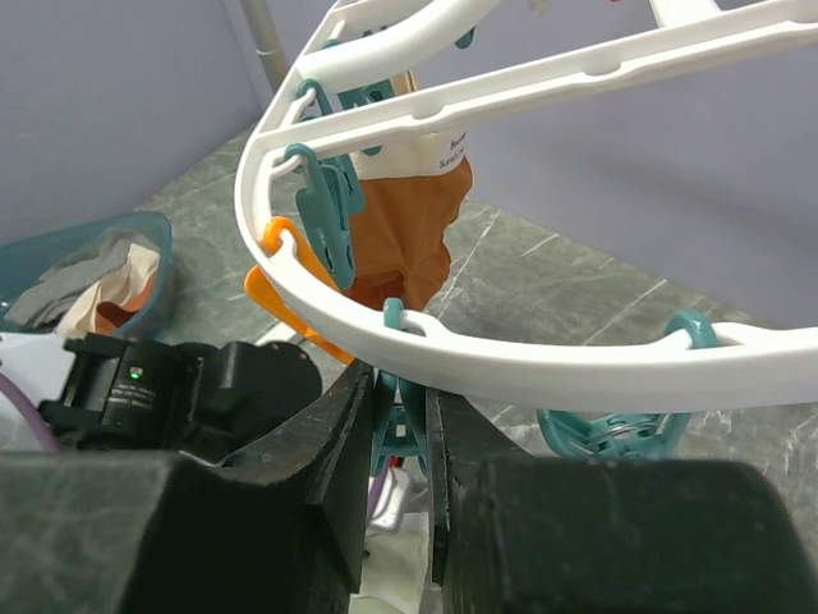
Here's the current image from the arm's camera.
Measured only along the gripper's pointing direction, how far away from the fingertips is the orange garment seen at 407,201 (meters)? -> Roughly 0.124 meters ahead of the tips.
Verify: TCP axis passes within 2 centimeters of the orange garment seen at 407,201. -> no
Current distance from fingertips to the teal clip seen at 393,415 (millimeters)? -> It measures 19 millimeters.
